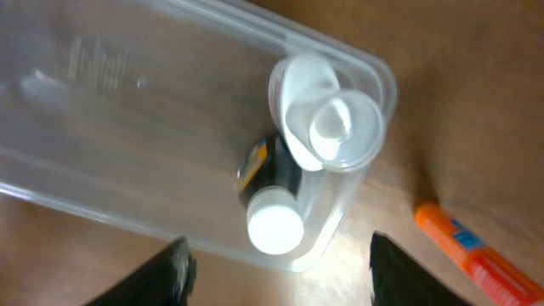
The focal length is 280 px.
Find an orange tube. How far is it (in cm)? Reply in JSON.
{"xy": [503, 281], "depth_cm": 17.7}
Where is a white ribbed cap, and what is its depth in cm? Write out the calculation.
Pixel: (274, 220)
Endpoints: (264, 188), (283, 253)
Size in the image = sqrt((283 - 264)^2 + (253 - 188)^2) = 68 px
Actual size ≈ 3.7 cm
Distance = focal length * actual size / size in the image = 280 * 3.7 / 68 = 15.2 cm
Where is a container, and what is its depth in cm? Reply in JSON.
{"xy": [134, 113], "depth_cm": 23.9}
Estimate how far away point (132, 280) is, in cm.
6.4
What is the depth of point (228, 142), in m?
0.249
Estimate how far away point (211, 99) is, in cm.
23.7
